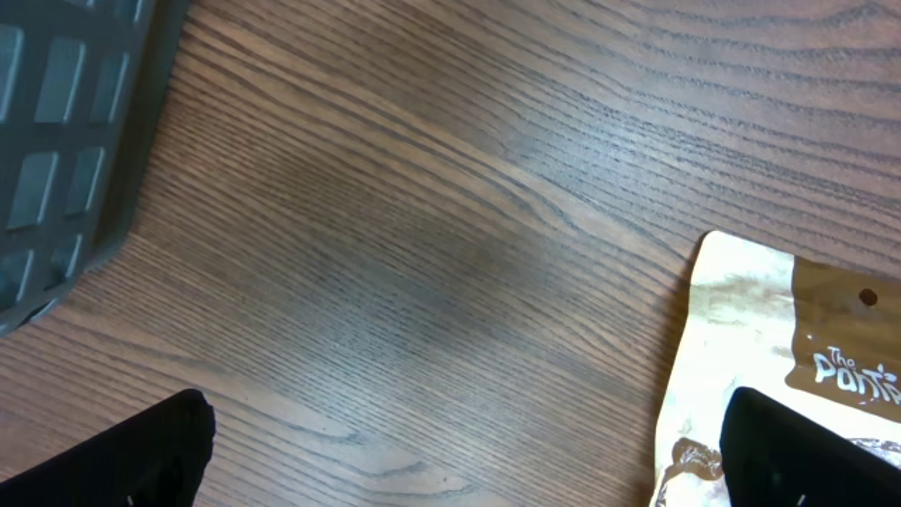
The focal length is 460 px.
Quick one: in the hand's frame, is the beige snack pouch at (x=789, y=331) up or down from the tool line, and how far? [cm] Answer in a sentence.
In the gripper's own frame, the vertical correction needed to align with the beige snack pouch at (x=789, y=331) is 5.9 cm down.
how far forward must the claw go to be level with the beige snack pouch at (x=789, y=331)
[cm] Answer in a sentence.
Depth-wise, along the approach, the beige snack pouch at (x=789, y=331) lies in front of the fingers by 11.2 cm.
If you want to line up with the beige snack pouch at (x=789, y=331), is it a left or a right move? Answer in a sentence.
The side of the gripper that the beige snack pouch at (x=789, y=331) is on is the right.
